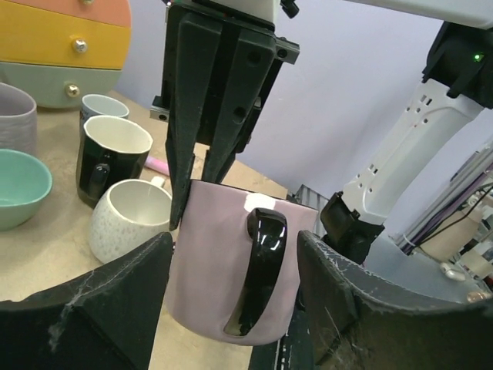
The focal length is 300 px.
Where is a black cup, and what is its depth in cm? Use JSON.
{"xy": [115, 146], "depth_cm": 37.7}
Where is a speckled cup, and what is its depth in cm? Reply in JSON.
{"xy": [18, 105], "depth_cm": 40.2}
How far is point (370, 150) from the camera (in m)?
0.705
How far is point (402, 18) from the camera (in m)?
0.574
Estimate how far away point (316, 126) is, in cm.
70.3
